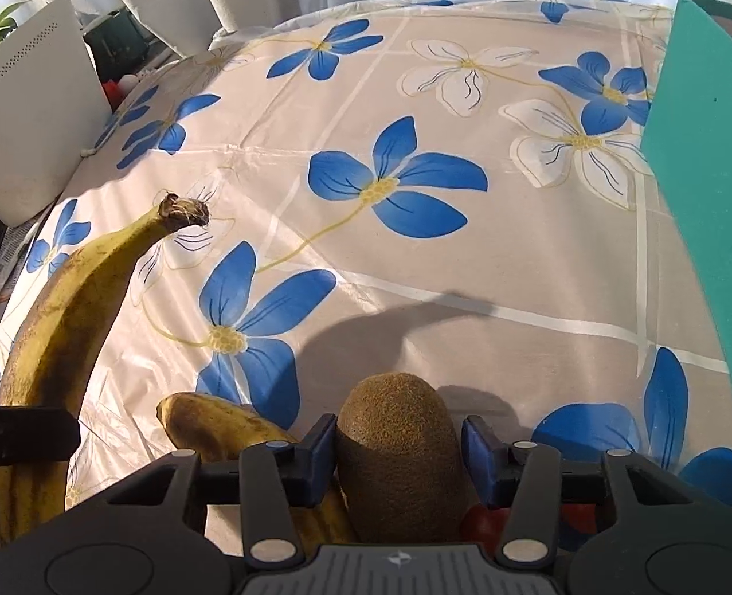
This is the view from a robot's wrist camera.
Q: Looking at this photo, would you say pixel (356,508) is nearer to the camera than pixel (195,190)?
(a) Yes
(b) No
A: (a)
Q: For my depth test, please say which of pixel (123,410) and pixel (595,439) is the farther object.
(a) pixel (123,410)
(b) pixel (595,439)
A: (a)
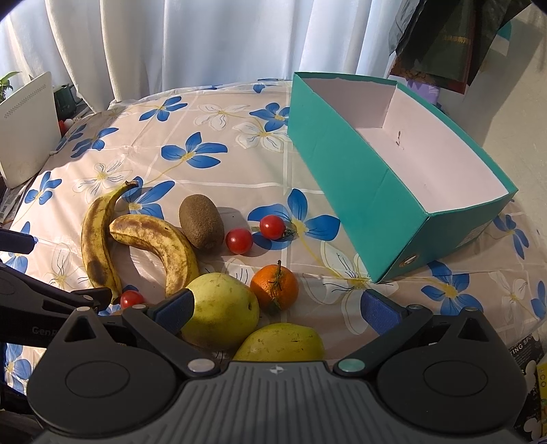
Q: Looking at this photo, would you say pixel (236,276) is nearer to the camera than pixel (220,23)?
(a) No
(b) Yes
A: (b)
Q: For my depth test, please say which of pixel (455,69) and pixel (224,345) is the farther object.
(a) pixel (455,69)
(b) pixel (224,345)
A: (a)
